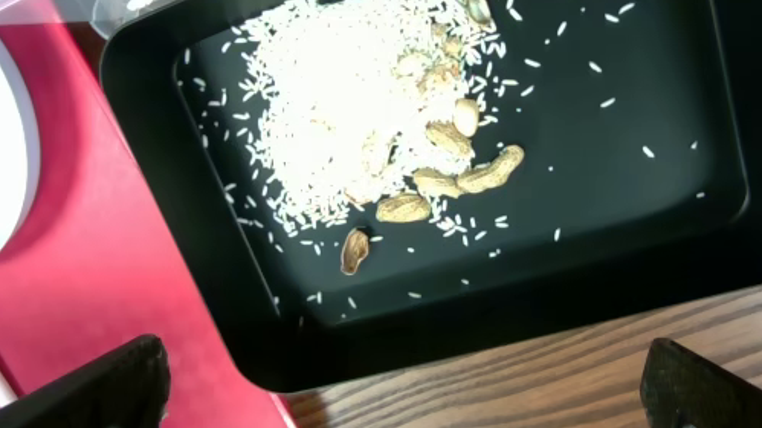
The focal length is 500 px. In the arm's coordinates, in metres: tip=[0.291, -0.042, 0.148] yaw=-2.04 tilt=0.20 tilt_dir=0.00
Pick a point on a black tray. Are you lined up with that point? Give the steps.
Black tray: at (703, 55)
Going straight down, the gripper lands at: (435, 174)
Error right in the image ≈ 0.116 m
Error up in the image ≈ 0.058 m
Image right, in the arm's axes = (cos(yaw), sin(yaw)) = (cos(-2.04), sin(-2.04)) = (-0.452, -0.892)
Image up, in the arm's axes = (-sin(yaw), cos(yaw)) = (0.892, -0.452)
Move = error right · image right + error up · image up = 0.116 · (-0.452, -0.892) + 0.058 · (0.892, -0.452) = (-0.001, -0.130) m
Goal = tip + move = (0.291, -0.042) + (-0.001, -0.130) = (0.290, -0.172) m
Length of the move = √((-0.001)² + (-0.130)²) = 0.130 m
Lined up (within 0.02 m)? 0.130 ≥ 0.02, so no
